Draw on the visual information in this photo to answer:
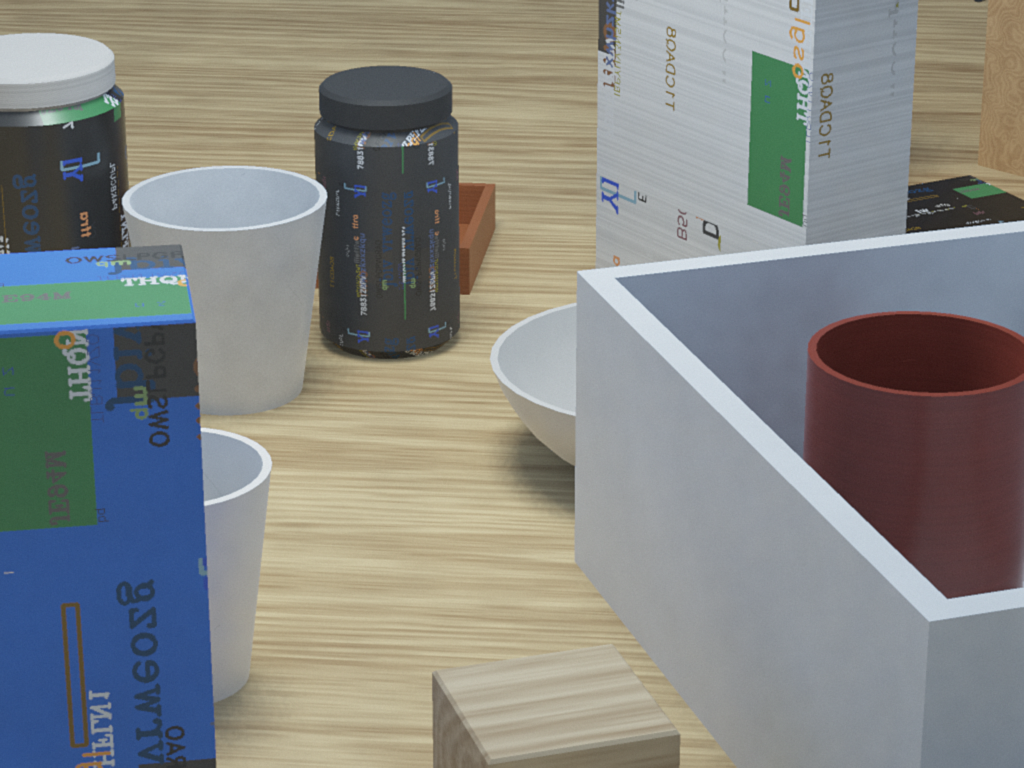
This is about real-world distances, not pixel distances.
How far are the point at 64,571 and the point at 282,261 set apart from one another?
1.289 feet

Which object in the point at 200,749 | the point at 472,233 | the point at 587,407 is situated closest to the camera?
the point at 200,749

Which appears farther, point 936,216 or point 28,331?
point 936,216

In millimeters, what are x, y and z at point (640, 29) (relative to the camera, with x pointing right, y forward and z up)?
(60, 1316, 165)

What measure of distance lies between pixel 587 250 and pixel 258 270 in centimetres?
27.4

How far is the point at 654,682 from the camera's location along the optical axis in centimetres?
100.9

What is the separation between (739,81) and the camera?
1264mm

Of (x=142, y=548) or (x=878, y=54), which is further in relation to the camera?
(x=878, y=54)

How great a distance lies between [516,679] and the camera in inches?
34.79

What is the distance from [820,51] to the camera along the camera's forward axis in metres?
1.220

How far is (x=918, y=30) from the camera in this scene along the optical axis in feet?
5.978

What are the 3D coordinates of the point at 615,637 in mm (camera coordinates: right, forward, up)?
(38, 1041, -93)

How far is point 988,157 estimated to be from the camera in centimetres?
155.5

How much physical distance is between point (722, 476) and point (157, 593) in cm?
20.2

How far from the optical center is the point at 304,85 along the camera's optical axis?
1.707m

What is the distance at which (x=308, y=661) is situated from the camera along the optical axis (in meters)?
1.024
